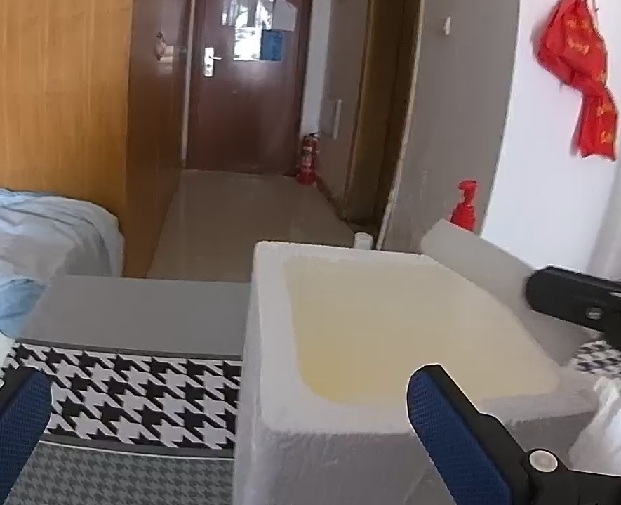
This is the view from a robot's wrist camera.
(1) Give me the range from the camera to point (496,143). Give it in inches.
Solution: around 56.2in
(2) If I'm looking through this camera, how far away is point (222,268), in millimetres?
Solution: around 2204mm
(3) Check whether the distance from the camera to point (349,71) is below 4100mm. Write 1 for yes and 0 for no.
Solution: 1
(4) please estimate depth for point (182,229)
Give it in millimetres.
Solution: around 2563mm
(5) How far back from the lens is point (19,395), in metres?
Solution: around 0.080m
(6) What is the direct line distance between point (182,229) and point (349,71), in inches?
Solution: around 66.4in
